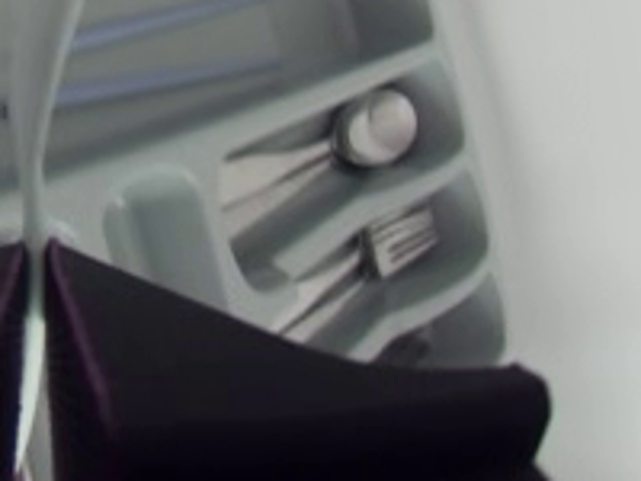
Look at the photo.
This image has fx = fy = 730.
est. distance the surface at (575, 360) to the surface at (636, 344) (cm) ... 7.4
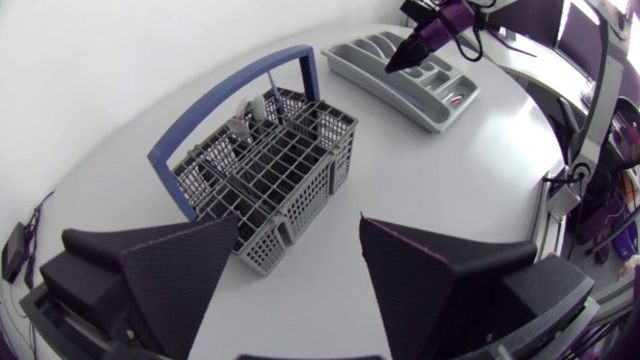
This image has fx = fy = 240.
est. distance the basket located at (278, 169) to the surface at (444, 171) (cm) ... 30.2
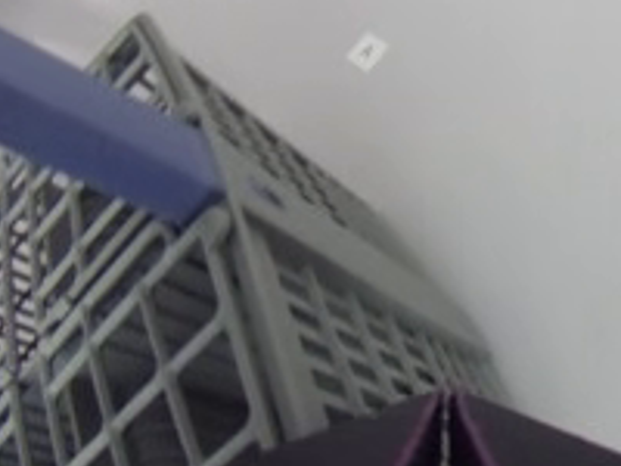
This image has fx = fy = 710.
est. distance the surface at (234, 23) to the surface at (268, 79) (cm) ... 6.3
